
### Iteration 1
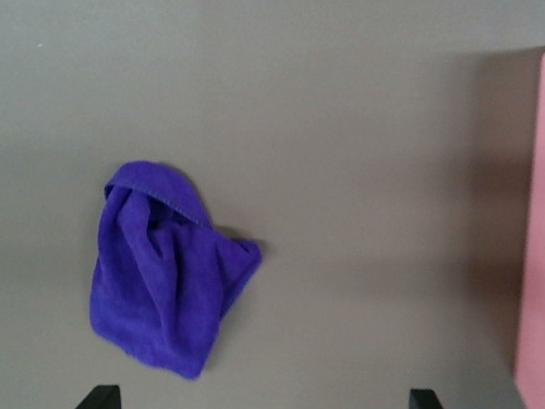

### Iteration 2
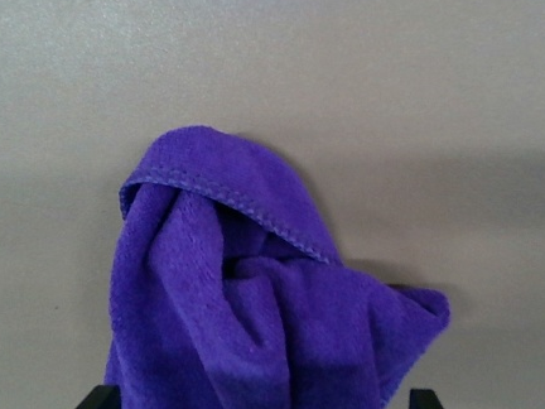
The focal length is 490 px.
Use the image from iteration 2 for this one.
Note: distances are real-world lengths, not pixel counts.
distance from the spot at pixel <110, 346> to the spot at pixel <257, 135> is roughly 11.6 centimetres
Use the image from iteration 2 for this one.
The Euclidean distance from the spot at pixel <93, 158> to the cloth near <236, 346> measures 9.9 centimetres.
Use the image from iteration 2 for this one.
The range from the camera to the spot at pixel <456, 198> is 19.0 centimetres.
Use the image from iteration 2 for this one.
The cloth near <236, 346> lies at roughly 15.3 centimetres from the camera.
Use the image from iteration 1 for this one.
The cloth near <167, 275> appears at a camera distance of 36.9 centimetres.
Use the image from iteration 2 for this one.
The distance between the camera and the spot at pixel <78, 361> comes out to 22.4 centimetres.
